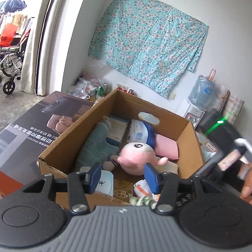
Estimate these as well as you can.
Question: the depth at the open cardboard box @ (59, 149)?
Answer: 8.1 inches

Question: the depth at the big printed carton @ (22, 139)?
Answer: 14.0 inches

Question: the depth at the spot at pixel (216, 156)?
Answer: 6.2 inches

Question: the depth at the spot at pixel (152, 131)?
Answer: 18.4 inches

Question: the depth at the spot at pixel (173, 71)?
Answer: 64.4 inches

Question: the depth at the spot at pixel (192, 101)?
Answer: 63.0 inches

